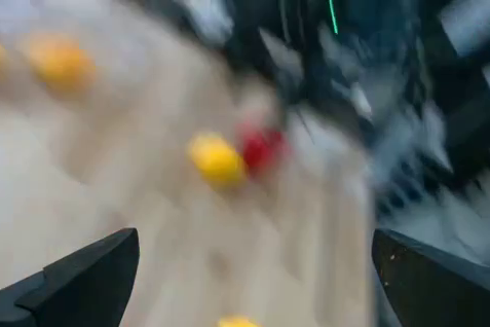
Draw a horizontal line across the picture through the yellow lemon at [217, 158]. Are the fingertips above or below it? Below.
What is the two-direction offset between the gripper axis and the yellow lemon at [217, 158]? Left by 3 cm; down by 7 cm.
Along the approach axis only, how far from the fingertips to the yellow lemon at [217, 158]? 35 cm.
